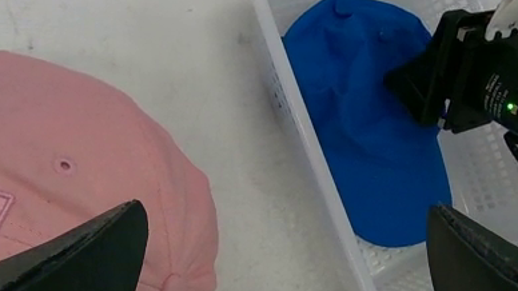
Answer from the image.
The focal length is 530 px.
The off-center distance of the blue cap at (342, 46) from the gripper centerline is 0.035 metres right.
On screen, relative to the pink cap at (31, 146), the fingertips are lower.
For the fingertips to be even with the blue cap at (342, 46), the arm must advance 0.307 metres.
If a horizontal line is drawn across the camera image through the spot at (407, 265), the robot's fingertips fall above it.
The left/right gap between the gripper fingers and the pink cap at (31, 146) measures 0.103 metres left.
